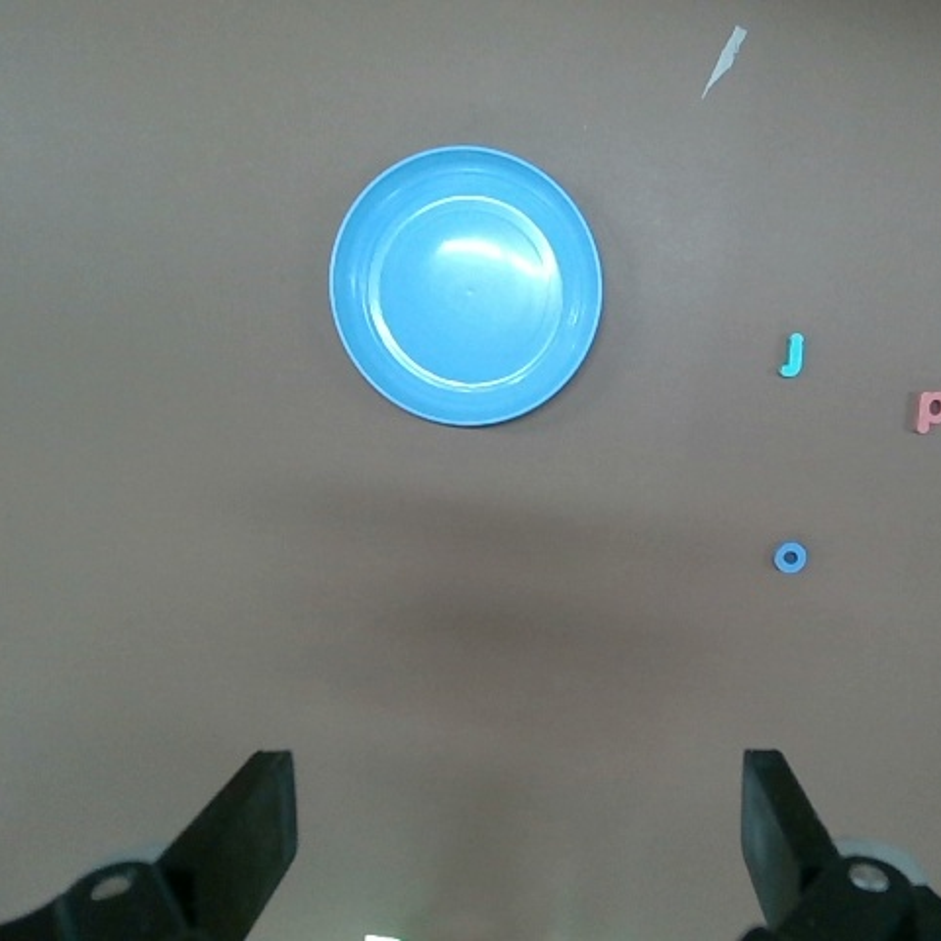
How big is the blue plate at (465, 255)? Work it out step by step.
Real size ≈ 19.8 cm
Edge pixels: (465, 148), (465, 424)
Size in pixels = 424 − 148 = 276 px
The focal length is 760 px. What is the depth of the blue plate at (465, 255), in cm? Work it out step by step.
Distance from the camera = focal length × real size / size in pixels = 760 × 19.8 / 276 = 54.5 cm
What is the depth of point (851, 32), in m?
0.54
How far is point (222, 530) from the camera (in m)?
0.61
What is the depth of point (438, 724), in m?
0.63
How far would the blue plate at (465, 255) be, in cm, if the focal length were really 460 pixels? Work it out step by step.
Distance from the camera = focal length × real size / size in pixels = 460 × 19.8 / 276 = 33.0 cm
